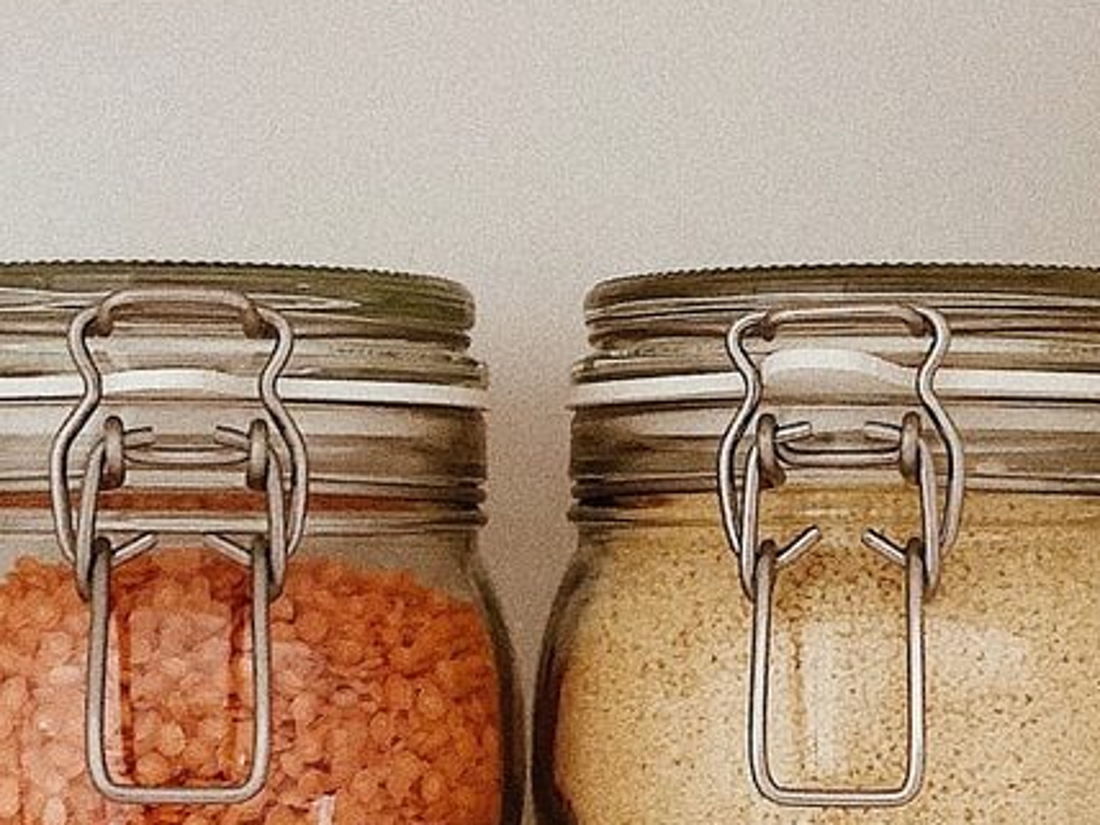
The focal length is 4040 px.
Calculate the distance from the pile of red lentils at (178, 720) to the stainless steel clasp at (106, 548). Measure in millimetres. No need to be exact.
around 28 millimeters
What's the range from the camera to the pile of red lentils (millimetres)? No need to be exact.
around 603 millimeters
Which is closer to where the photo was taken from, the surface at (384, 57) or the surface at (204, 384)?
the surface at (204, 384)
